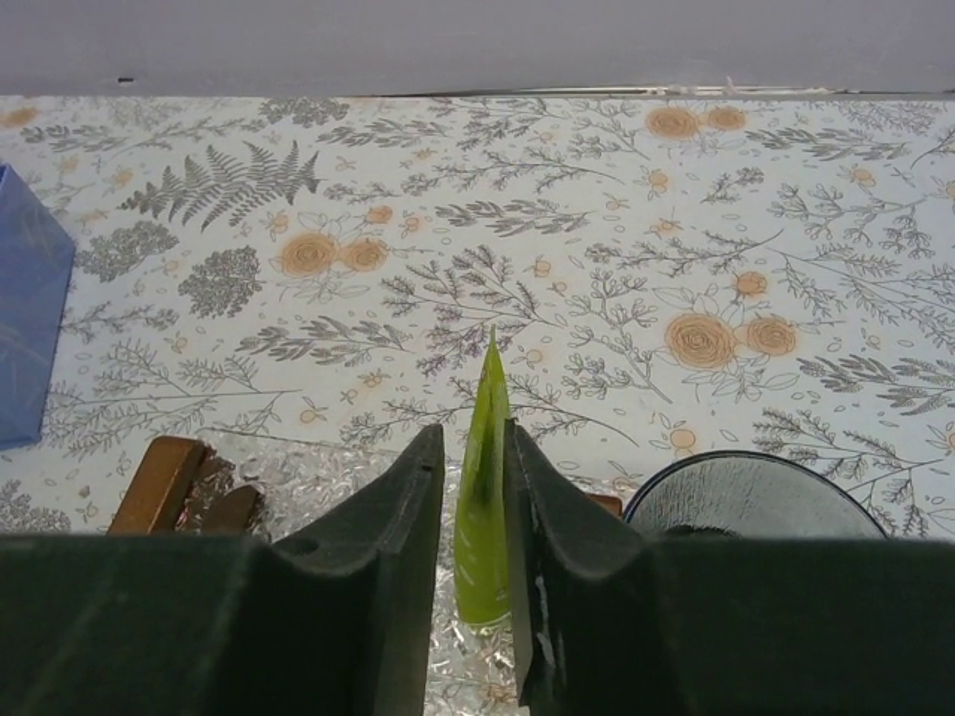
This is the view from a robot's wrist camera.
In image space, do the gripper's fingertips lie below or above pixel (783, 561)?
Above.
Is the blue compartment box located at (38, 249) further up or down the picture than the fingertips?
Up.
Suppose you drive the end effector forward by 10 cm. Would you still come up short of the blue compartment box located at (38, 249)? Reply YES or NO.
YES.
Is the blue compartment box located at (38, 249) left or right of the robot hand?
Left.
